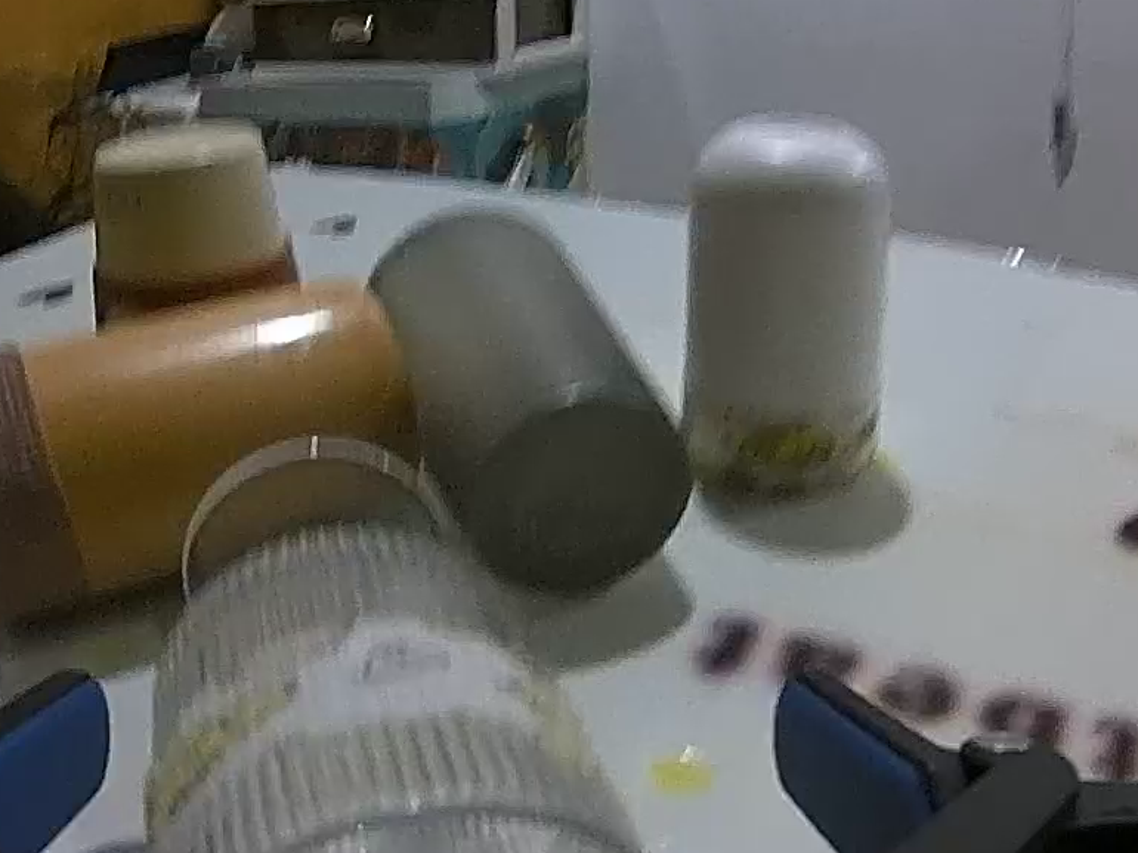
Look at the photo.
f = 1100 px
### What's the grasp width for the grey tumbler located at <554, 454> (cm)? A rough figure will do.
6 cm

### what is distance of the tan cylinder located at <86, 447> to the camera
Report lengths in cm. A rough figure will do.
26 cm

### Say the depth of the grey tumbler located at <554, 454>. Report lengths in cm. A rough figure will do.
27 cm

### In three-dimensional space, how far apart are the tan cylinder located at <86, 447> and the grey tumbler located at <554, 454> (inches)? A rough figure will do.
5 in

